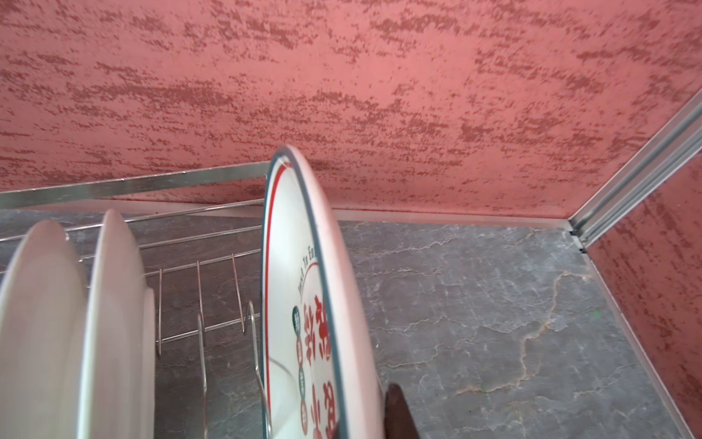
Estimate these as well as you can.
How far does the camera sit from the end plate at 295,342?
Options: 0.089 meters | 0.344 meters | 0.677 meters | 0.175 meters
0.175 meters
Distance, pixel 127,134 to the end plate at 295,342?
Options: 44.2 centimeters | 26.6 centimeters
26.6 centimeters
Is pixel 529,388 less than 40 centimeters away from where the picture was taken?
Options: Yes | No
Yes
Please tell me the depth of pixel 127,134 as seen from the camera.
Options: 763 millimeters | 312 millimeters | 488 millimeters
312 millimeters
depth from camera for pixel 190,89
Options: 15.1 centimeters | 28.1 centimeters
28.1 centimeters
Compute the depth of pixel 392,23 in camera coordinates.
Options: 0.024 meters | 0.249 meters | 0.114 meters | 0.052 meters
0.249 meters
